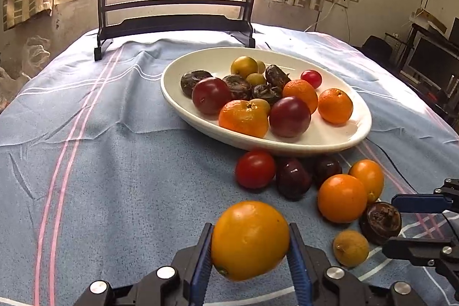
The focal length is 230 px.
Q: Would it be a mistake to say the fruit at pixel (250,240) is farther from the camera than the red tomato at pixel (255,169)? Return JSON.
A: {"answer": "yes"}
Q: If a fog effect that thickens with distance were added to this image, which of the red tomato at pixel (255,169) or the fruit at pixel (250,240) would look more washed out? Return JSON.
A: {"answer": "the red tomato"}
